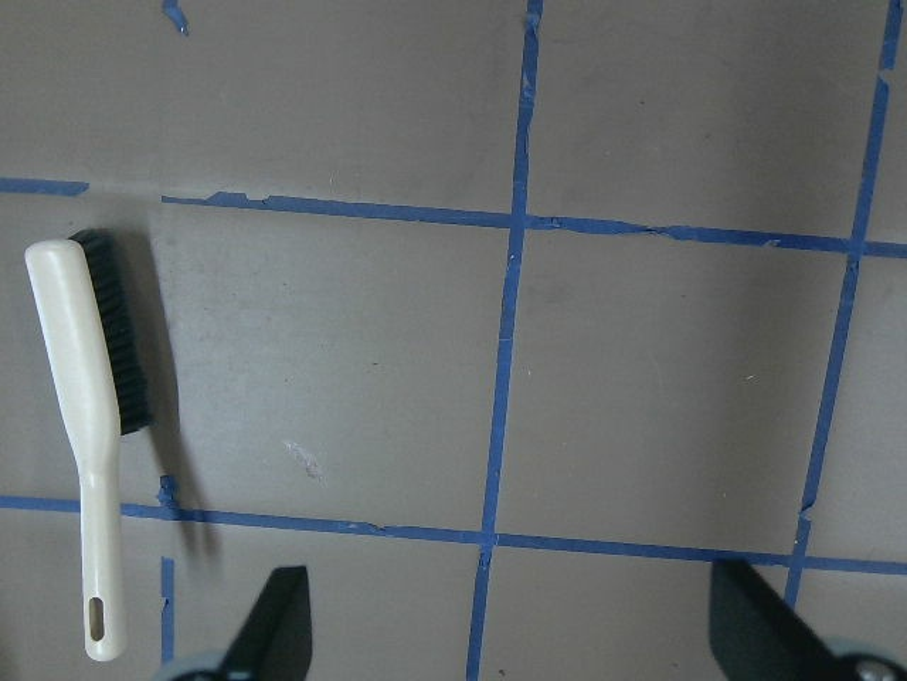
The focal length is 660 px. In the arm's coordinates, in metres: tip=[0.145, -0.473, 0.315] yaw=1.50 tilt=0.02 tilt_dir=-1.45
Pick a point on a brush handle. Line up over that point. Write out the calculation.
Brush handle: pixel (99, 488)
Where the gripper would land: (481, 369)
Offset right in the picture ≈ -0.255 m
Offset up in the picture ≈ -0.066 m
Picture right, in the arm's axes = (cos(yaw), sin(yaw)) = (cos(1.50), sin(1.50)) = (0.071, 0.997)
Picture up, in the arm's axes = (-sin(yaw), cos(yaw)) = (-0.997, 0.071)
Move = offset right × picture right + offset up × picture up = -0.255 × (0.071, 0.997) + (-0.066) × (-0.997, 0.071) = (0.048, -0.259) m
Goal = tip + move = (0.145, -0.473) + (0.048, -0.259) = (0.193, -0.732) m
Length of the move = √(0.048² + (-0.259)²) = 0.263 m
Lined up already (within 0.02 m)? 0.263 ≥ 0.02, so no
